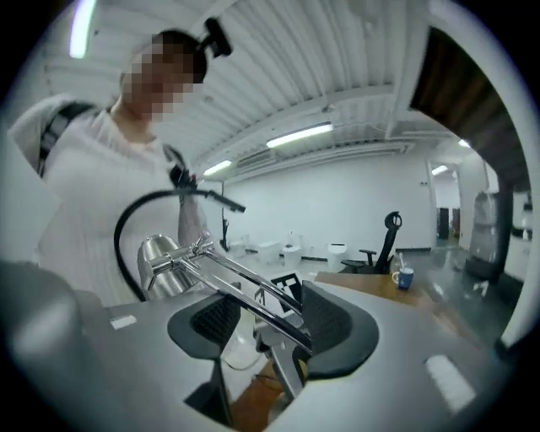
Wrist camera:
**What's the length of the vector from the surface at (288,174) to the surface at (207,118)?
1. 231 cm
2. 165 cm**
1.

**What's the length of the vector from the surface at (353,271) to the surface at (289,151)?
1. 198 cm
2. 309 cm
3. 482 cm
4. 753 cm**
2.

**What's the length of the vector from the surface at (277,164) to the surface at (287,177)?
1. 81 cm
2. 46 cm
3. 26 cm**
2.

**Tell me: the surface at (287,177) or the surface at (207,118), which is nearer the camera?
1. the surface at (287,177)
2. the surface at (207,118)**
2.

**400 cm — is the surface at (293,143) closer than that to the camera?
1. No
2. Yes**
2.

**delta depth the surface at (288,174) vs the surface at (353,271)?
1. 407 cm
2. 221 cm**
2.

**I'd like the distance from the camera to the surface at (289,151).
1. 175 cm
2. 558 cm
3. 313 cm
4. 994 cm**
3.

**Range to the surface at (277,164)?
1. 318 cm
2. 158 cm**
1.

